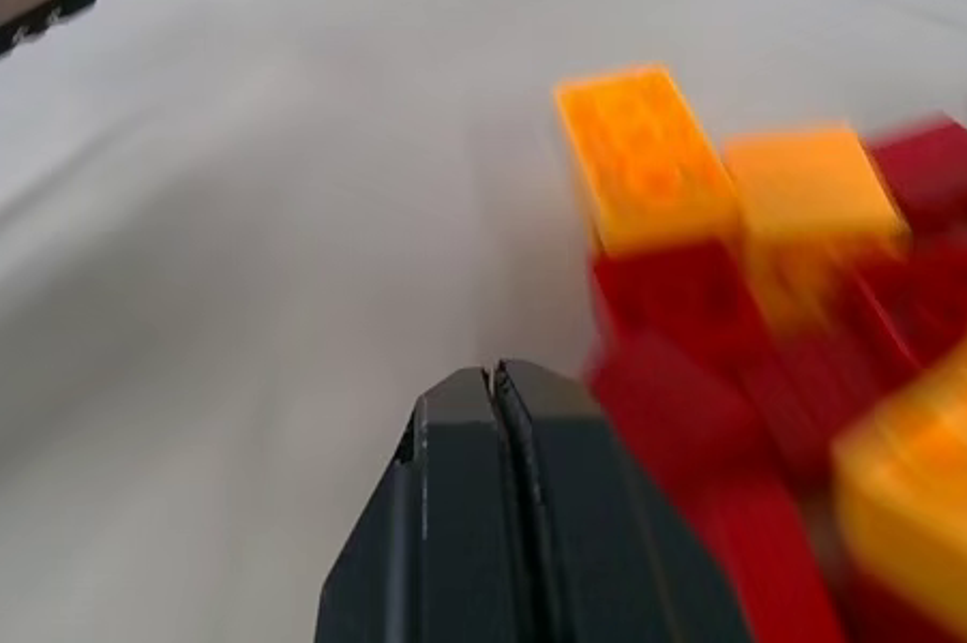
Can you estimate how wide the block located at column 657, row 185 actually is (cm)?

Probably around 3.0 cm.

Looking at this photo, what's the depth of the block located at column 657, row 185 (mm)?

Estimated at 187 mm.

